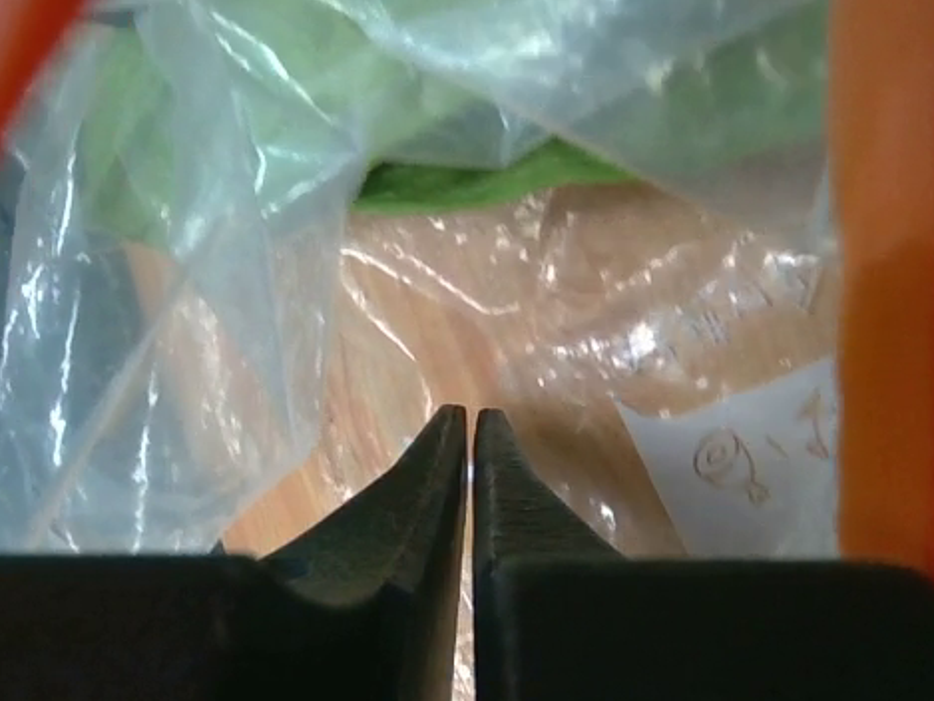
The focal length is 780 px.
Operator: Please say whether the orange strips at (x=909, y=212) lies to the right of the robot's hand. True or false?
Robot: true
